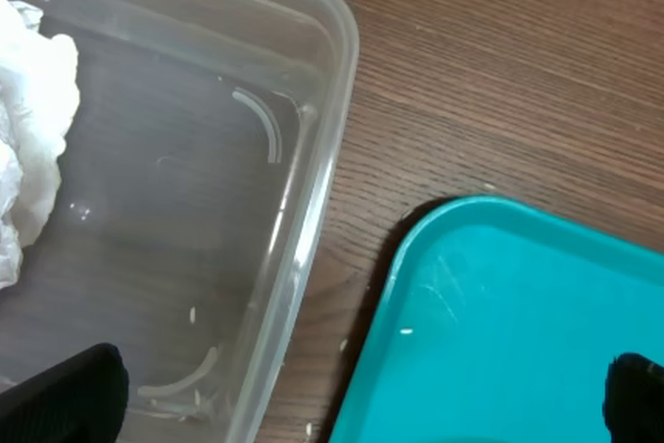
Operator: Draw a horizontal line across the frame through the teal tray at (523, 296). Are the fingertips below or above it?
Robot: below
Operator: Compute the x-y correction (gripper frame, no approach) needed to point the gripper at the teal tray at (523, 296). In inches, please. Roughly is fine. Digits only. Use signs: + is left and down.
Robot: (-3, 4)
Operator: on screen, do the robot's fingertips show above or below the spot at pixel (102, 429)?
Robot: above
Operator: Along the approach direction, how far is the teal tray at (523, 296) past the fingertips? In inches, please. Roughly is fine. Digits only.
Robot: 6
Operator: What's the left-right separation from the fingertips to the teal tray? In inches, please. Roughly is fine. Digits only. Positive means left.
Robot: -3
